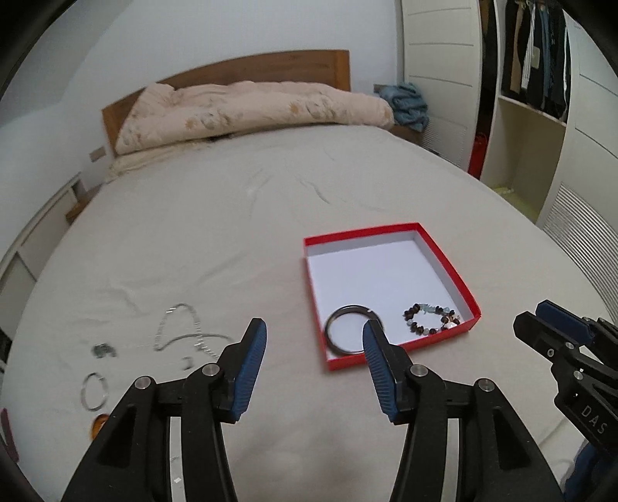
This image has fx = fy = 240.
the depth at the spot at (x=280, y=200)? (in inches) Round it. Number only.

21

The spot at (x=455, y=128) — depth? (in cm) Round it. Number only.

116

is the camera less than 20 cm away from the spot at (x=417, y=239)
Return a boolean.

False

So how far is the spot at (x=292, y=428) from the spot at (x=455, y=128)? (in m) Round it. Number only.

1.69

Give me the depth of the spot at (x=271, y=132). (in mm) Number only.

1089

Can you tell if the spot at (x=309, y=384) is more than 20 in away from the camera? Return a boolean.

False

